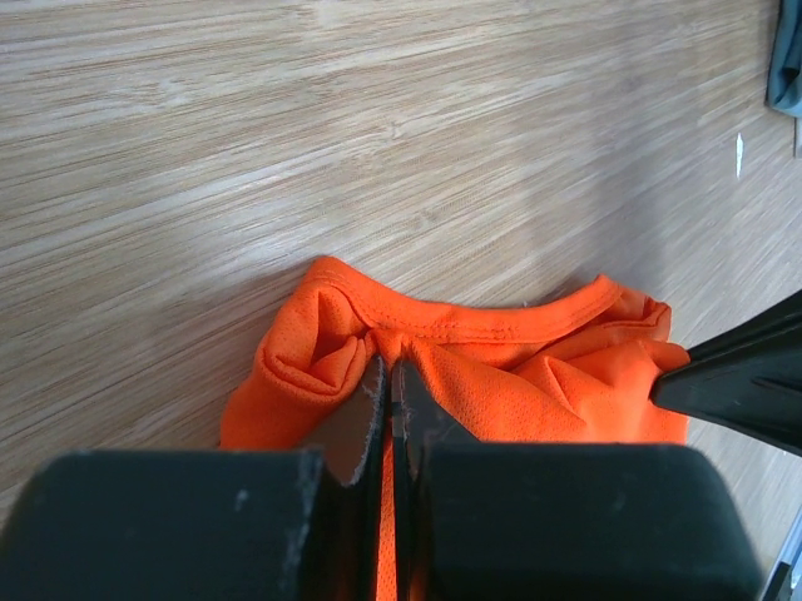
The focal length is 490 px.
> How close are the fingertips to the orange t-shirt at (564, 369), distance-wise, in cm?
6.6
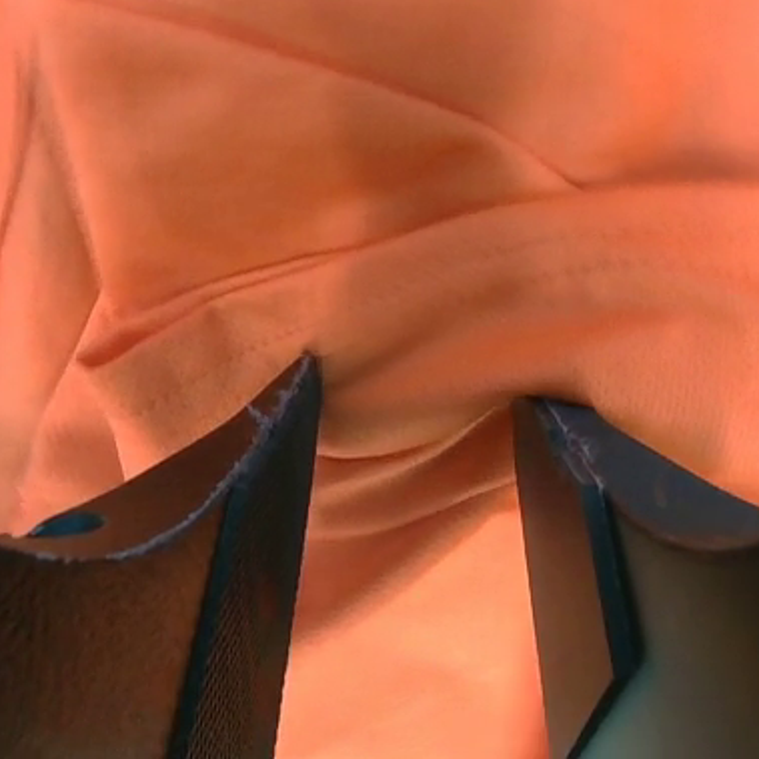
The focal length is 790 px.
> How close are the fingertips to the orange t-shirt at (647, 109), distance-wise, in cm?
6.4
